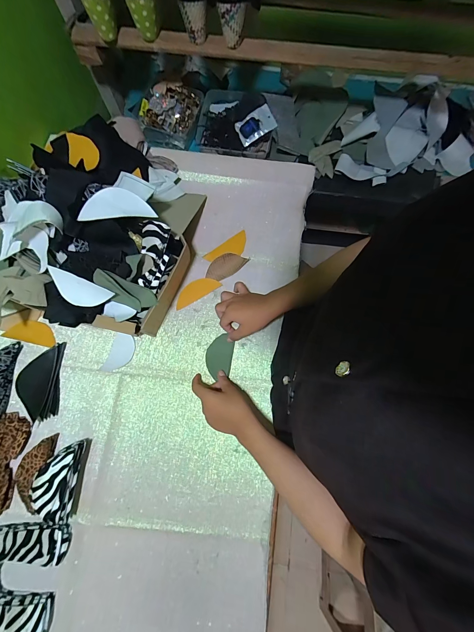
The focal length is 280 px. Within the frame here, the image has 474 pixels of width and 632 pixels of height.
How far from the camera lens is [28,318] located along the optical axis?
0.561 meters

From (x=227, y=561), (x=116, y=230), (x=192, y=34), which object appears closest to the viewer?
(x=116, y=230)

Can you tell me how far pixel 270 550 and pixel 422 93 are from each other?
1.076 meters

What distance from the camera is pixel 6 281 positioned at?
46.2cm

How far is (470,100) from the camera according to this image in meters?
0.802

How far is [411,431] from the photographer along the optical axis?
19.0 centimetres

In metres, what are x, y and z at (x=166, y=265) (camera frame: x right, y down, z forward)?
(-0.119, -0.085, 0.471)

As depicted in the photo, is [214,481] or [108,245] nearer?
[108,245]

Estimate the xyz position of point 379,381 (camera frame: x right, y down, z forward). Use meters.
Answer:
(0.108, 0.050, 0.212)

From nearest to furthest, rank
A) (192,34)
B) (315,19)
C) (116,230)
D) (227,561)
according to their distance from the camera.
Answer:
(116,230), (227,561), (192,34), (315,19)

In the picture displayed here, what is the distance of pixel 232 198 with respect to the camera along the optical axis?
2.053 feet

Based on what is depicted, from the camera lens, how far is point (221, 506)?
1.635 feet

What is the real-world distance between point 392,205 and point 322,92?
0.359m

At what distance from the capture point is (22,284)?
46.3 cm

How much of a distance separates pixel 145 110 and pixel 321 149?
19.04 inches

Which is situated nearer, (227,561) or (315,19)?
(227,561)

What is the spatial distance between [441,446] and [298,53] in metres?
0.711

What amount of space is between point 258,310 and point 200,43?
0.547 meters

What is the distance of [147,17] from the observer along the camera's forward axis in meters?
0.520

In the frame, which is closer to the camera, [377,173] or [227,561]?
[227,561]

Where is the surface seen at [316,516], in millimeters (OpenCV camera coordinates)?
(96, 244, 340)

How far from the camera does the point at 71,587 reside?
0.474m

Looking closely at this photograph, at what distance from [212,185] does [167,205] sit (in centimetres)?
11.3
